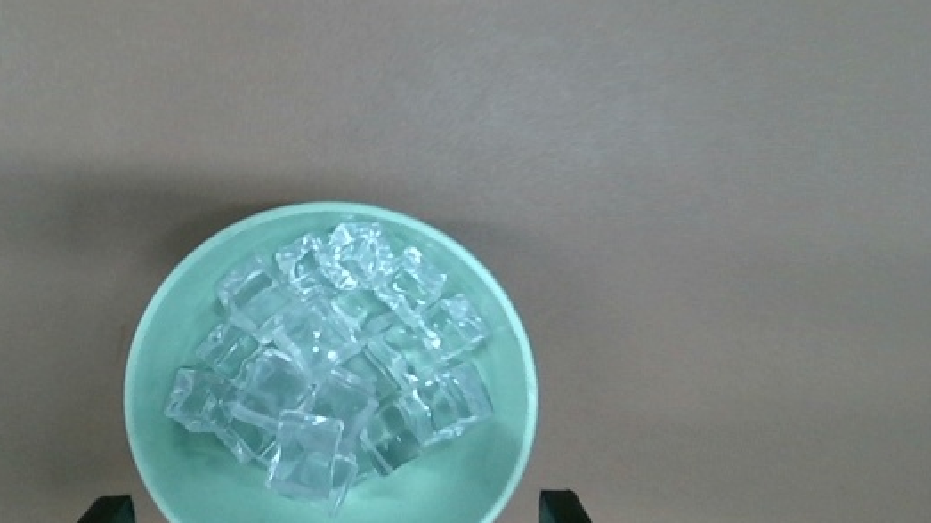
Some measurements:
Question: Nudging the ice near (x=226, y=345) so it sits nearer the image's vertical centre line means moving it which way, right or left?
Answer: Right.

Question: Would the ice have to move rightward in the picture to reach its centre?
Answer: Yes.

